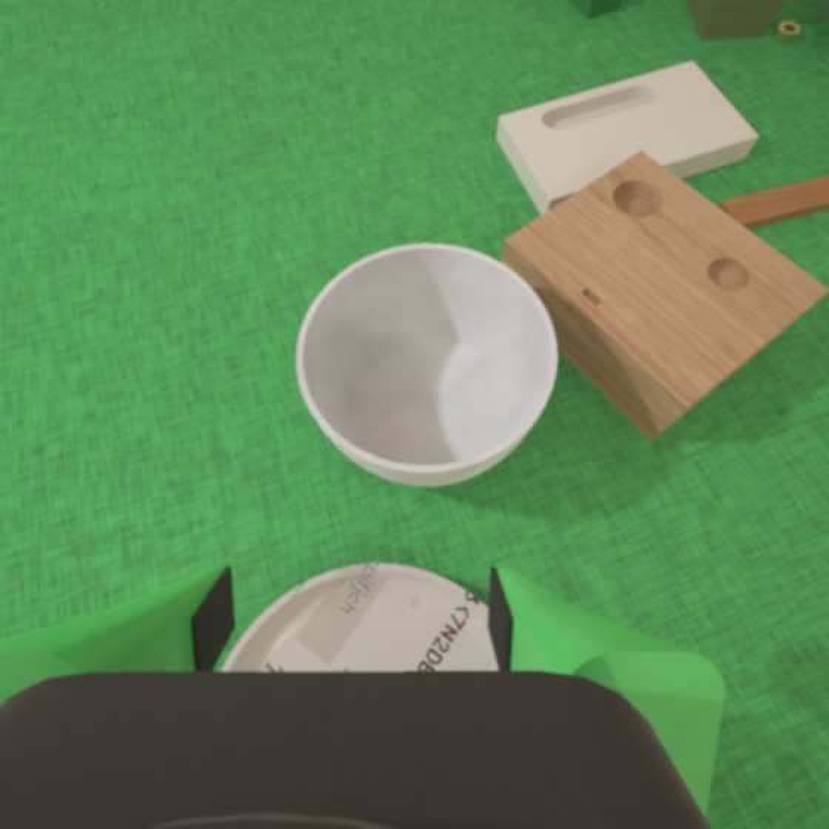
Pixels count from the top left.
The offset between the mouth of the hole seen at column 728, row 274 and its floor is 7 millimeters.
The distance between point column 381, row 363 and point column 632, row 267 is 127 millimeters.
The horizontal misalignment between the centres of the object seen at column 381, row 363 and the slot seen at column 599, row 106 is 219 millimeters.
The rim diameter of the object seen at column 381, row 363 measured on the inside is 98 millimeters.
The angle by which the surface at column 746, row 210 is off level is 0 deg.
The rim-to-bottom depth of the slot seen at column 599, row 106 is 9 millimeters.
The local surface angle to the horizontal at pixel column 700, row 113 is 0 deg.
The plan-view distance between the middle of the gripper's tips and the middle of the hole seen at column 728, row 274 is 210 millimeters.
